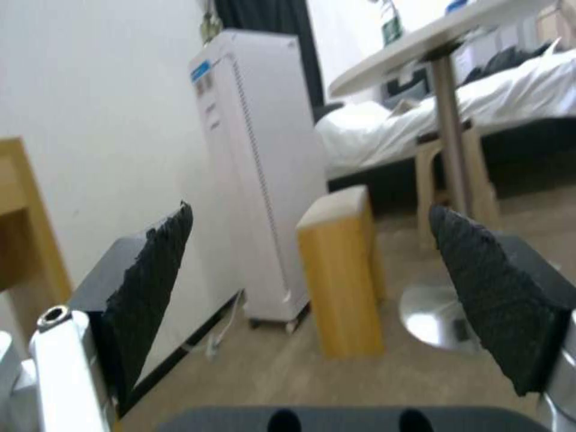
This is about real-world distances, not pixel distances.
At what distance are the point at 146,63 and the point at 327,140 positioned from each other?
1.358 meters

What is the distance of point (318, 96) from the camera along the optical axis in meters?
3.047

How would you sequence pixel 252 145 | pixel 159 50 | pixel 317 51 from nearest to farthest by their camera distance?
pixel 252 145 → pixel 159 50 → pixel 317 51

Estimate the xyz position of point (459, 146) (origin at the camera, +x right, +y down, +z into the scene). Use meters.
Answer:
(0.549, -0.162, 0.927)

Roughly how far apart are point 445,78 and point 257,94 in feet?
2.267

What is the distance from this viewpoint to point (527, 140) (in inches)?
64.50

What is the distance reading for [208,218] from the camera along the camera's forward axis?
5.659 ft

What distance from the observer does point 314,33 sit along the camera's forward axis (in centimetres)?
305.4

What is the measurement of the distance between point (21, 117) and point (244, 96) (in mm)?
847

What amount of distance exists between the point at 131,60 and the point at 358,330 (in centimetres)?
141.9

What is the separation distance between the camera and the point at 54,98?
1.196 m

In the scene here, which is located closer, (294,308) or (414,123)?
(294,308)

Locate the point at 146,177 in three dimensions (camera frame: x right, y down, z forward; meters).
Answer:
(-0.707, -0.137, 1.462)

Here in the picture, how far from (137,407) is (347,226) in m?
1.075

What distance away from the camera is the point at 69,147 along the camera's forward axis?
1.223 m

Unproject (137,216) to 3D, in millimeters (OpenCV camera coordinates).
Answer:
(-732, 8, 1415)

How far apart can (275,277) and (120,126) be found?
0.910 m

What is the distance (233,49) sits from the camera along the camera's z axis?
112.5 centimetres

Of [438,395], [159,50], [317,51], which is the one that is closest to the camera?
[438,395]

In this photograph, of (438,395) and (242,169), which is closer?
(438,395)

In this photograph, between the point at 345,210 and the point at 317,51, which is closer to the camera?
the point at 345,210

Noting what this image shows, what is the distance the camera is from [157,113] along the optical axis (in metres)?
1.531

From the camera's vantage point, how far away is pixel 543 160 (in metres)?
1.633
